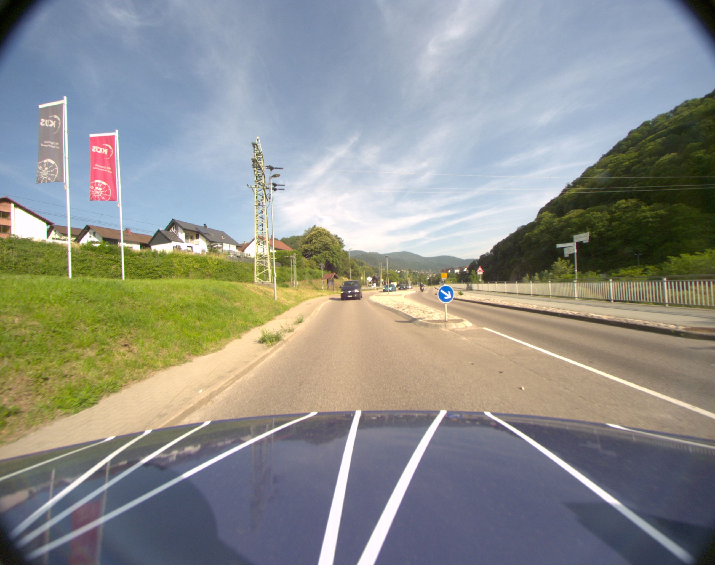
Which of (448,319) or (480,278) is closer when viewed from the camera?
(448,319)

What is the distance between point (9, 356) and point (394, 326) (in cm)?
838

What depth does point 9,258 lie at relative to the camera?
67.8 ft

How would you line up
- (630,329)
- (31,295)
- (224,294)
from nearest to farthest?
(31,295) < (630,329) < (224,294)

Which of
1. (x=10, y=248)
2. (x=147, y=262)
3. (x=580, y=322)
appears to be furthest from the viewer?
(x=147, y=262)

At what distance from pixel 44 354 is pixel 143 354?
1273 mm

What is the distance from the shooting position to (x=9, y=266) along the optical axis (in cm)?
2011

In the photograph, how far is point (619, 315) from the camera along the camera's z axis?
8.91m

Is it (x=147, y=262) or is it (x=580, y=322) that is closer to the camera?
(x=580, y=322)

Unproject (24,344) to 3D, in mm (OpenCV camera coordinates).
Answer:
(-5096, 895, 3832)

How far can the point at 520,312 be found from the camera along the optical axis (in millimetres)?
12124

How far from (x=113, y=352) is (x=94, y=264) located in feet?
102

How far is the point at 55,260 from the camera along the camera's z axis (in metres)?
23.4

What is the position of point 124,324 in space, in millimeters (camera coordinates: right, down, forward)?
(-4859, 811, 5213)

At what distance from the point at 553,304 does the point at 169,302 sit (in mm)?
17020

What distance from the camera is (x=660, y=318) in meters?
7.97

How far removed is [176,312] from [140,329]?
1.87 m

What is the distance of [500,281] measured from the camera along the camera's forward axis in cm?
2532

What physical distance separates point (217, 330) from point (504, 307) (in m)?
14.0

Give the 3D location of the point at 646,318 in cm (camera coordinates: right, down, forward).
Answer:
(933, 107, 813)

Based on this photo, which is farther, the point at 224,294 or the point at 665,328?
the point at 224,294

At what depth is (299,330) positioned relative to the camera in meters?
8.88

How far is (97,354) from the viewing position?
13.9 feet
